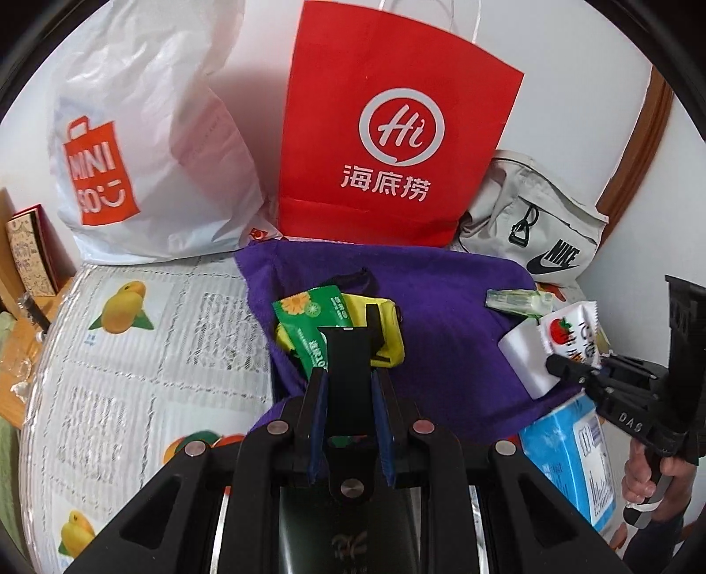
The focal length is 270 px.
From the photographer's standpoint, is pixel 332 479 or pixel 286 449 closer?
pixel 286 449

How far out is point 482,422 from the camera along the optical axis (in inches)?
8.25

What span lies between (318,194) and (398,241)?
4.56 inches

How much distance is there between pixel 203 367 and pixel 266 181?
0.711 ft

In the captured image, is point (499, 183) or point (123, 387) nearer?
point (123, 387)

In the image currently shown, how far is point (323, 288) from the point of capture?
213 mm

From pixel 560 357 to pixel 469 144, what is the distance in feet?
0.741

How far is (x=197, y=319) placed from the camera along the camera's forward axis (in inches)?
8.74

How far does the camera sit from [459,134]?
8.63 inches

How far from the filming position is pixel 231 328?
22.5 centimetres

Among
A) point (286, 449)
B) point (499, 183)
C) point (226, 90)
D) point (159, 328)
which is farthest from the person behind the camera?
point (499, 183)

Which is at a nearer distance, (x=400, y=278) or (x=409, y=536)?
(x=409, y=536)

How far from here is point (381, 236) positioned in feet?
1.056

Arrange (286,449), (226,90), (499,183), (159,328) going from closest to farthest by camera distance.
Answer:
(286,449) → (159,328) → (226,90) → (499,183)

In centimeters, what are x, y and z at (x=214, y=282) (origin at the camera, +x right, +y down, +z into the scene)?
(-13.6, -2.5, 25.1)

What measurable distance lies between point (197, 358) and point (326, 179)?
0.704 feet

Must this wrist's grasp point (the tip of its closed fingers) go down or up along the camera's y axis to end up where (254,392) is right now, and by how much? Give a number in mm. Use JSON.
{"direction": "down", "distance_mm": 32}

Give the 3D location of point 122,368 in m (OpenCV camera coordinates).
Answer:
(-0.198, 0.054, 0.171)

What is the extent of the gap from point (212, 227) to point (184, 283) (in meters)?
0.064

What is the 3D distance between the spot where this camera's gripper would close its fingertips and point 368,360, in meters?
0.013

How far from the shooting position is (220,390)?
0.189 meters

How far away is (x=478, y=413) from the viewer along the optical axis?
218 millimetres

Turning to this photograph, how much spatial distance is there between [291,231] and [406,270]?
0.473ft

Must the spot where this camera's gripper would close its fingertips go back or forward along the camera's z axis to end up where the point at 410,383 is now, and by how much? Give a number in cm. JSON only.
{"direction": "forward", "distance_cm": 9.5}

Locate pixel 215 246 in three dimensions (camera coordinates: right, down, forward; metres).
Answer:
(-0.135, -0.062, 0.247)

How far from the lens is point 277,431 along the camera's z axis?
2.87 inches

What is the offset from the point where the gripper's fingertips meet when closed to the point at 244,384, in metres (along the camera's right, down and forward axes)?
(-0.082, 0.027, 0.067)
